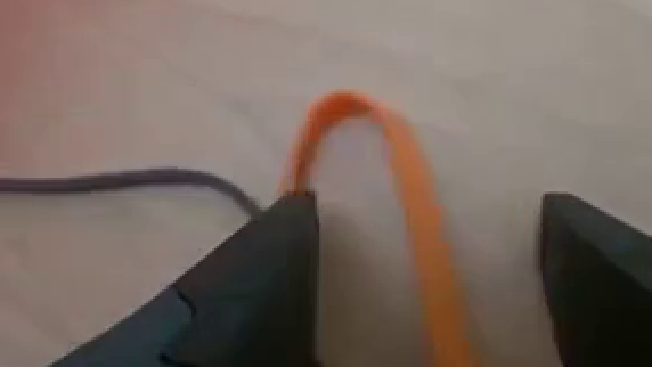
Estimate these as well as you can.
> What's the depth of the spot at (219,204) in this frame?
It's roughly 12.1 centimetres from the lens.
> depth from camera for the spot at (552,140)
Estimated at 11.1 centimetres.
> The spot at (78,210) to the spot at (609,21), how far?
Approximately 9.1 centimetres.
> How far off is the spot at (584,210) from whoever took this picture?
About 10.1 centimetres.
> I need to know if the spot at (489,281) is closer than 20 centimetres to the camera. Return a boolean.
True
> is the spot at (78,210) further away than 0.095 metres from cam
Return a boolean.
True
